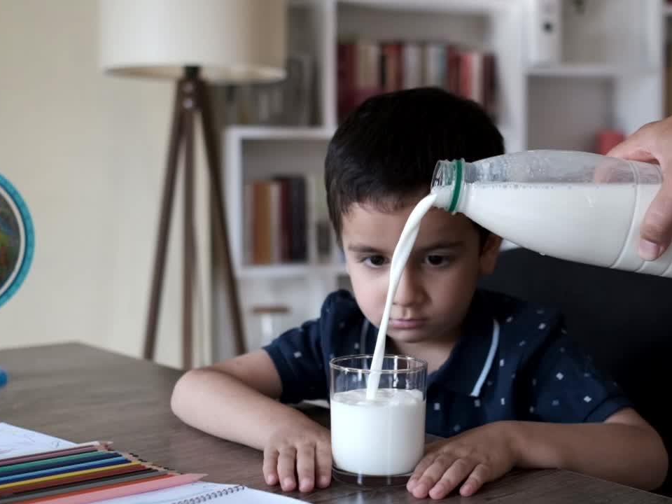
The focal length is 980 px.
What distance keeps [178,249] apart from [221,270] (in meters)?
0.17

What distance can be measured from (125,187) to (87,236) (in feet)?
0.67

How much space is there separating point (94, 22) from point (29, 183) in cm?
55

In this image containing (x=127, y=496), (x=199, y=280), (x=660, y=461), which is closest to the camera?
(x=127, y=496)

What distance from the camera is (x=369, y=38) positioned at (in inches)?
127

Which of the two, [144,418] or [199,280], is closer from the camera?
[144,418]

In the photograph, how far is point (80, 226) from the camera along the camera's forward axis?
3.21m

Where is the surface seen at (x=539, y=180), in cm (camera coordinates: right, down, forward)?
(18, -6, 87)

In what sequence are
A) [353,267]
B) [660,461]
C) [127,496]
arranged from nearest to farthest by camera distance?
[127,496]
[660,461]
[353,267]

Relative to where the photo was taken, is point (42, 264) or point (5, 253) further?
point (42, 264)

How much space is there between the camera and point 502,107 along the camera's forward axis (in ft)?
10.6

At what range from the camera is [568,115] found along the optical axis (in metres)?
3.49

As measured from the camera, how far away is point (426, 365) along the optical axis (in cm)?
84

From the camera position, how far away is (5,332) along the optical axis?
3.15 meters

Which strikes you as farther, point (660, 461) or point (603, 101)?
point (603, 101)

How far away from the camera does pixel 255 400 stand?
3.38 feet

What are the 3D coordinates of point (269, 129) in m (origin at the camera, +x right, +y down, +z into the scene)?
(-0.20, -0.37, 2.93)

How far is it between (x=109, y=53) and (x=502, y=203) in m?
1.83

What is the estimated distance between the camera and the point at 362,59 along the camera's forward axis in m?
3.07

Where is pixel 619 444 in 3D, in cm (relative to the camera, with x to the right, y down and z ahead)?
(28, 19, 97)

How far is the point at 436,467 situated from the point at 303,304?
2.44 meters

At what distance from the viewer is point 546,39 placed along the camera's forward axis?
3115 mm

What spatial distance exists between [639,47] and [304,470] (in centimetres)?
282
